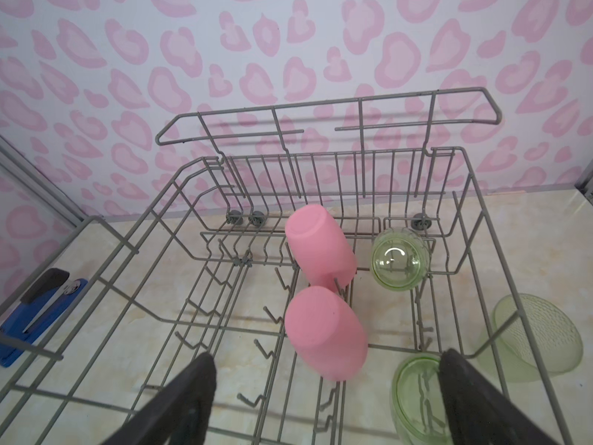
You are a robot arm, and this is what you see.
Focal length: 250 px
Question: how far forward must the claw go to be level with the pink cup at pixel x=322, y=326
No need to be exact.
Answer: ~11 cm

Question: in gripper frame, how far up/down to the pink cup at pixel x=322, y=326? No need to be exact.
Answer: 10 cm down

